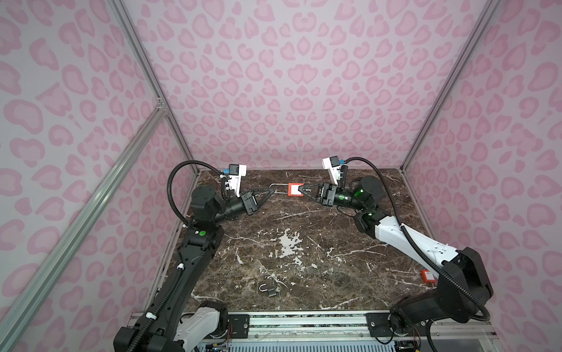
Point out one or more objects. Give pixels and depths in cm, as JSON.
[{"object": "small black padlock", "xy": [272, 292], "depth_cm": 81.0}]
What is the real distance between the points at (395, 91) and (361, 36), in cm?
27.2
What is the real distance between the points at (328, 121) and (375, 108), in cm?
21.7
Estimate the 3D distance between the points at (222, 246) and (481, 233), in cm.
100.0
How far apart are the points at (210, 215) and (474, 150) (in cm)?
95.2
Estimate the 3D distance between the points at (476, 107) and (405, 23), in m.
0.396
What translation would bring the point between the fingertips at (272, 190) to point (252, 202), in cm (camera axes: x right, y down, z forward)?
-5.4, 3.1, -4.3
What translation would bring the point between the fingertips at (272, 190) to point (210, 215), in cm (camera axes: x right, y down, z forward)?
-14.8, 5.9, -10.8
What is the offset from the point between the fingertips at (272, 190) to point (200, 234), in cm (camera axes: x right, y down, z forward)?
-16.9, 10.6, -12.0
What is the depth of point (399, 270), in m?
0.872
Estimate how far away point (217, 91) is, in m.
0.931
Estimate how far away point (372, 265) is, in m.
0.885
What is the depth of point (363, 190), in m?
0.573
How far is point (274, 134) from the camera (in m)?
1.100
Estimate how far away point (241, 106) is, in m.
0.984
